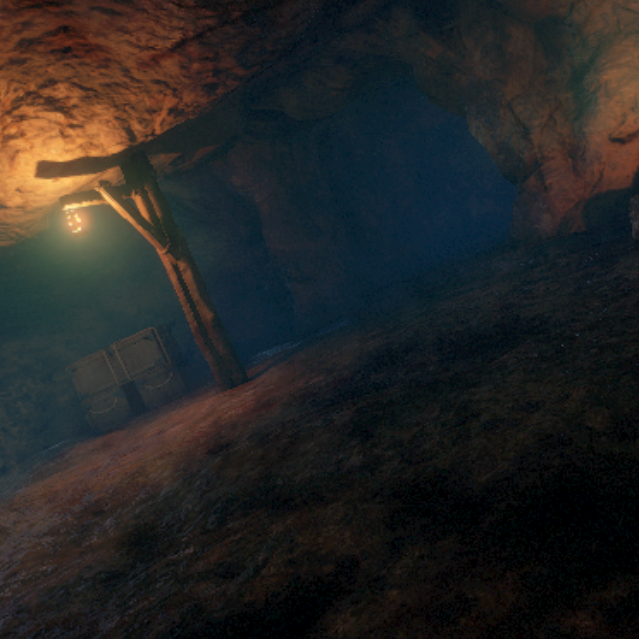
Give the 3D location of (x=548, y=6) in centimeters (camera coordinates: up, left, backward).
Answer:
(556, -407, -910)

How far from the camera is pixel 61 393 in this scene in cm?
1541

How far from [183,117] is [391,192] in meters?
9.65

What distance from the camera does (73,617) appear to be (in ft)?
12.3

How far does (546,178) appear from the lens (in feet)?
32.1

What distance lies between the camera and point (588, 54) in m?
9.10

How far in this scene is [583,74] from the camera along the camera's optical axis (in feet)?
30.7

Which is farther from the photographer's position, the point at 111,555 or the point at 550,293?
the point at 550,293

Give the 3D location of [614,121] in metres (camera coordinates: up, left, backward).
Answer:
(3.39, -5.03, -8.86)

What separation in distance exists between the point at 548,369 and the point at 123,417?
36.0 ft

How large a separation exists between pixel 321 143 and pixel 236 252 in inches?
153

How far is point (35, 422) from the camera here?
15.2 metres

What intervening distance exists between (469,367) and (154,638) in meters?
3.23

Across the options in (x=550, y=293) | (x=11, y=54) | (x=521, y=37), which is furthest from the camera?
(x=521, y=37)

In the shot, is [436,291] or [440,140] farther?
[440,140]

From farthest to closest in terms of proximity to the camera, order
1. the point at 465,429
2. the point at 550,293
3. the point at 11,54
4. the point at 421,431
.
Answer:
the point at 11,54, the point at 550,293, the point at 421,431, the point at 465,429

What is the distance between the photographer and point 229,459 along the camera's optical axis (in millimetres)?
5437

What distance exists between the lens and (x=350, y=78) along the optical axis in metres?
11.1

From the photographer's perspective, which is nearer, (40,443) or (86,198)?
(86,198)

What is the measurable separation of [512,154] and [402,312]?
3.76 meters

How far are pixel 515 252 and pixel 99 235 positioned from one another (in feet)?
36.7

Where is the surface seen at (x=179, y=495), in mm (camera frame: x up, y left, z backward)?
(-1571, 1253, -5261)

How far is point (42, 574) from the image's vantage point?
15.9 feet
